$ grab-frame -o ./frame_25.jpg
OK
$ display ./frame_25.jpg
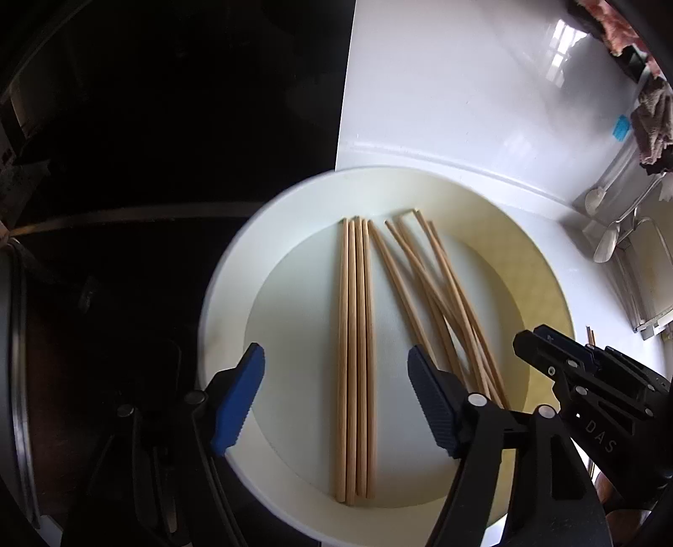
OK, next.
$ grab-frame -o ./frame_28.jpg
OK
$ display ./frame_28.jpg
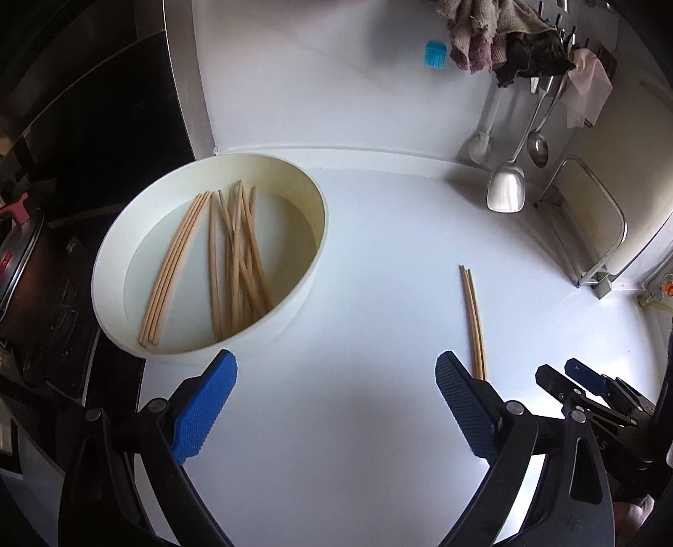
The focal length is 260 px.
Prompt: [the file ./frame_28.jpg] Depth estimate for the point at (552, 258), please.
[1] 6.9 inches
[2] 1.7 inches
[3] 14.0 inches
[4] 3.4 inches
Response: [3] 14.0 inches

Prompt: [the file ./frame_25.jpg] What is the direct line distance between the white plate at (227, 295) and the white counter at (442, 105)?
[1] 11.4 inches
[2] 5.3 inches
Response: [1] 11.4 inches

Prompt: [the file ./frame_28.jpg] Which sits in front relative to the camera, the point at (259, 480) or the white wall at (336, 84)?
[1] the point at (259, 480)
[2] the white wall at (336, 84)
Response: [1] the point at (259, 480)

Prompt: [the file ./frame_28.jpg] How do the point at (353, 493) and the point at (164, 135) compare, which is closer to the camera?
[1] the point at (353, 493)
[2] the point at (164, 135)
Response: [1] the point at (353, 493)

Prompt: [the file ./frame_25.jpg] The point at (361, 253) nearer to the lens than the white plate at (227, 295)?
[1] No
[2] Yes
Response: [1] No

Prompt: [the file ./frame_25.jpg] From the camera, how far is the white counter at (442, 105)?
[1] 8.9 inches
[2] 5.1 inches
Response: [1] 8.9 inches

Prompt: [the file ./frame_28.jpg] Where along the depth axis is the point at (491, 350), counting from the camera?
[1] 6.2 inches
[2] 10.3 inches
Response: [2] 10.3 inches

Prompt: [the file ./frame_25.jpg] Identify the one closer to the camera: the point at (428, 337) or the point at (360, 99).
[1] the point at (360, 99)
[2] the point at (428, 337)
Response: [2] the point at (428, 337)

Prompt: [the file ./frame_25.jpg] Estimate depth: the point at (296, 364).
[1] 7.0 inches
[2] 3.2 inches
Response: [1] 7.0 inches

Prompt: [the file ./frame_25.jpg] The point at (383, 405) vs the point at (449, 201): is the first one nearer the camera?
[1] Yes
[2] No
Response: [1] Yes

